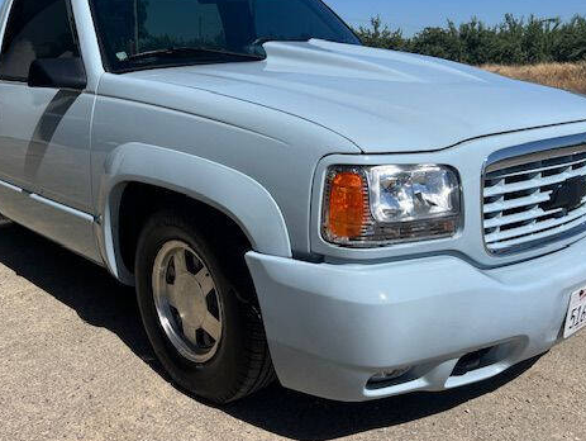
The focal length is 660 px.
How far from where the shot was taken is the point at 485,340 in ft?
7.25

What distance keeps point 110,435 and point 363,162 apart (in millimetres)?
1460

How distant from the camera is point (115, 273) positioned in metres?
3.05

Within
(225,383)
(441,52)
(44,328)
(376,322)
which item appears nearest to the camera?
(376,322)

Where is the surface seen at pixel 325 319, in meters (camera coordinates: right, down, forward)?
(0.10, 0.31, 2.07)

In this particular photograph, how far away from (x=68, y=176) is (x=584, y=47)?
5046cm

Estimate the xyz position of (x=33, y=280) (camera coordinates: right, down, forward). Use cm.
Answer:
(-168, 39, 420)

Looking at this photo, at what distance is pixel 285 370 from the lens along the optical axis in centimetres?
230

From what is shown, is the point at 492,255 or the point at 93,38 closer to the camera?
the point at 492,255

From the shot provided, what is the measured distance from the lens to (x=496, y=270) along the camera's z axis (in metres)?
2.27

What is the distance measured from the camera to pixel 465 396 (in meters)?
2.88

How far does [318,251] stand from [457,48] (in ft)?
203

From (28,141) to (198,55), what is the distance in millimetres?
1040

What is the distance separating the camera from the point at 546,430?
2.66 m

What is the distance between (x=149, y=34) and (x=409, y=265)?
1840mm

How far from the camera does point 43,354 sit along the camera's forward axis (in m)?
3.20

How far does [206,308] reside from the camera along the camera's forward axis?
8.81ft

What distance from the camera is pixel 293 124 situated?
216cm

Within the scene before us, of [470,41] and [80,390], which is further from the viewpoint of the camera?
[470,41]

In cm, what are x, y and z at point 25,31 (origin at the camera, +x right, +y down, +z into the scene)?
(-158, -112, 378)

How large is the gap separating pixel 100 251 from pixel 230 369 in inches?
38.2

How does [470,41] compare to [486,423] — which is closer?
[486,423]

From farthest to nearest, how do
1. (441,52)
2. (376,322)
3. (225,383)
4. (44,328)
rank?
(441,52)
(44,328)
(225,383)
(376,322)
